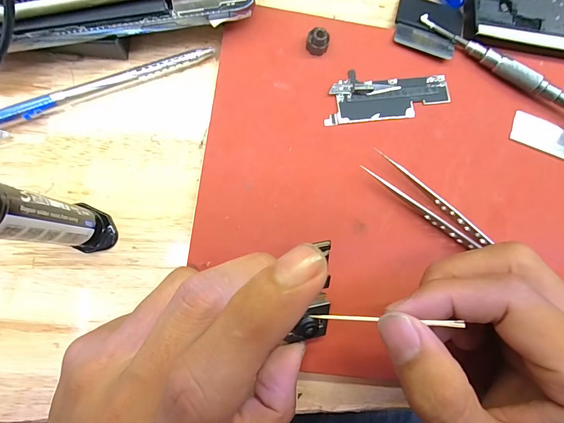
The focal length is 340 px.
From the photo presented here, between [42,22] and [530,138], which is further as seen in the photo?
[530,138]

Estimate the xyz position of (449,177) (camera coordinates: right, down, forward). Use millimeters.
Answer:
(95, -19, 194)

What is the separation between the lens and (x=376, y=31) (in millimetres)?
199

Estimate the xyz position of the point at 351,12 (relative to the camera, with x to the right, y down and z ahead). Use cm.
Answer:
(4.3, -12.2, 20.9)

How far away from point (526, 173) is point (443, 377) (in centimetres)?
14.2

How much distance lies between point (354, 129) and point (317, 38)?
0.174 feet

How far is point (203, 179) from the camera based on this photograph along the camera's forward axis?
18.0 centimetres

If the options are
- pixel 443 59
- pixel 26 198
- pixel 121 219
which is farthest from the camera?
pixel 443 59

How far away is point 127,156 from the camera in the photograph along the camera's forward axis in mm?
184

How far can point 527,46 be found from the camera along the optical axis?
0.710ft

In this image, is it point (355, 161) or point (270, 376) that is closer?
point (270, 376)

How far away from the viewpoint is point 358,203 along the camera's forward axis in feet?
0.612

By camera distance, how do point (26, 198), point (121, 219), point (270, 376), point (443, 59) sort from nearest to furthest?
point (26, 198)
point (270, 376)
point (121, 219)
point (443, 59)

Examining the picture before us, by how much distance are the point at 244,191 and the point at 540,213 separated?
0.172m

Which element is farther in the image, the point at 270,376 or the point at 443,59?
the point at 443,59

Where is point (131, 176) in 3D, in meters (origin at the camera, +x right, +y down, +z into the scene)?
(-0.080, -0.019, 0.182)

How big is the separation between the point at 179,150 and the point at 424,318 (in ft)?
0.477

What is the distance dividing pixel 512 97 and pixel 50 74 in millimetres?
263

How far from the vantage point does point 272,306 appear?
0.084 metres

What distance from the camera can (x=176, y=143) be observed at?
0.188 m

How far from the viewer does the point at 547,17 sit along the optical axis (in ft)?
0.704

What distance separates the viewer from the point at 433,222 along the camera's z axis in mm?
187

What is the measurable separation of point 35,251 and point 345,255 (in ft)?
0.523
